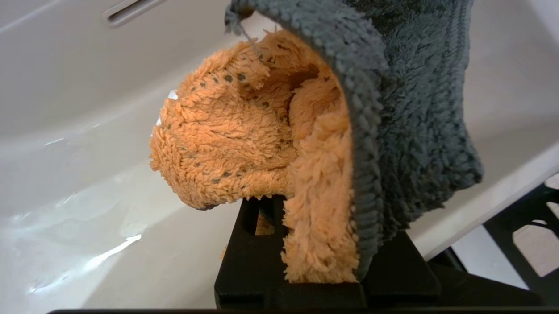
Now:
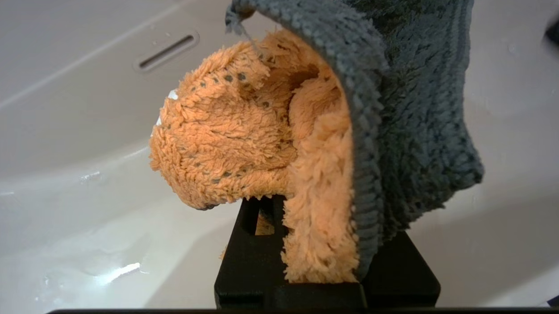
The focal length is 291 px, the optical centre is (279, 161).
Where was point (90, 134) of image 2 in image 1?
[50, 98]
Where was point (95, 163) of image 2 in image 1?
[58, 129]
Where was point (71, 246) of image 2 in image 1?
[38, 218]
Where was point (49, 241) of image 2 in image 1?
[11, 214]
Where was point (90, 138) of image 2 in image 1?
[51, 103]
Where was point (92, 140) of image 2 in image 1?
[53, 104]
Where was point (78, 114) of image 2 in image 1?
[36, 76]
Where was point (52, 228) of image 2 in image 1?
[13, 200]
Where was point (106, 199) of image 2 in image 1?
[74, 167]
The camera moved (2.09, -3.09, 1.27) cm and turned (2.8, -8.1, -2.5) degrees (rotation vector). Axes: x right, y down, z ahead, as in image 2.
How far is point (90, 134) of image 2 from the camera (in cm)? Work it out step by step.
Match in image 1: (50, 98)
Lens distortion: small
Without the rotation = (50, 98) rotated by (-2.8, 8.1, 2.5) degrees = (114, 110)
Disparity in x = 114 − 90 = 24 px
Pixels from centre = 114 − 279 = -165 px
Depth = (focal length × move right − pixels from centre × move ahead) / disparity = (291 × 2.09 − (-165) × 1.27) / 24 = (608.19 − (-209.55)) / 24 = 817.74 / 24 = 34.1 cm
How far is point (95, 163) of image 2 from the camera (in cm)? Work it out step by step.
Match in image 1: (58, 129)
Lens distortion: small
Without the rotation = (58, 129) rotated by (-2.8, 8.1, 2.5) degrees = (119, 138)
Disparity in y = 138 − 163 = -25 px
Pixels from centre = 138 − 161 = -23 px
Depth = (focal length × move down − pixels from centre × move ahead) / disparity = (291 × (-3.09) − (-23) × 1.27) / (-25) = (-899.19 − (-29.21)) / (-25) = -869.98 / (-25) = 34.8 cm
